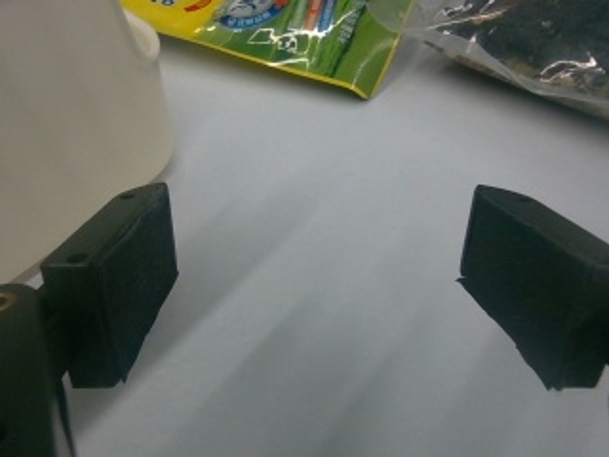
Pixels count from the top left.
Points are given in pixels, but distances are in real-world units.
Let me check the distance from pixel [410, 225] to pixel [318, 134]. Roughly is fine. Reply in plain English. Close to 6 cm.
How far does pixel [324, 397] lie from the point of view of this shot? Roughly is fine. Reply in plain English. Looks like 12 cm.
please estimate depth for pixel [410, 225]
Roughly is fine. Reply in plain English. Close to 15 cm.
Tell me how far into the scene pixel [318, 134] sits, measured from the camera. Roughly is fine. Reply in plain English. It's roughly 18 cm from the lens.
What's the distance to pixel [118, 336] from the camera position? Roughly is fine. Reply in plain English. Around 8 cm.
